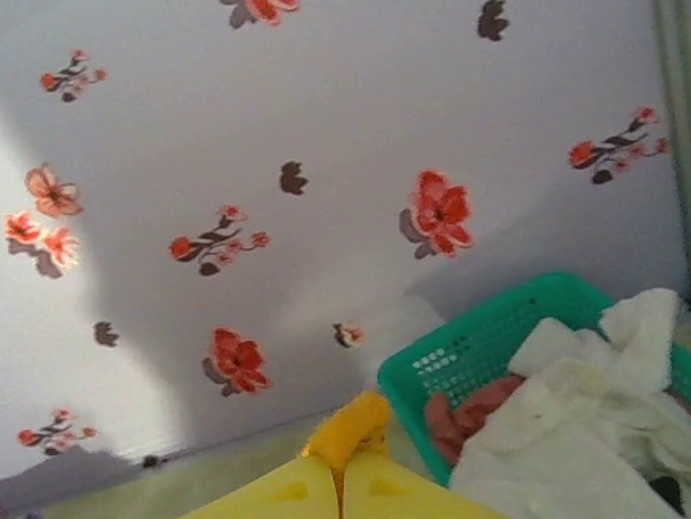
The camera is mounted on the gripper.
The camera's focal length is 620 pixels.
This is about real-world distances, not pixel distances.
[INFO] spatial distance point column 432, row 425 to point column 370, row 260: 21.1 centimetres
[INFO] point column 296, row 18 distance to camera: 61.7 centimetres
[INFO] depth reading for point column 432, row 425: 65.7 centimetres
[INFO] estimated 3D distance, point column 440, row 183 to point column 508, row 124: 9.9 centimetres
[INFO] measured depth of point column 370, row 260: 76.1 centimetres
[INFO] d_depth(point column 5, row 373, point column 508, row 124): 14.7 centimetres
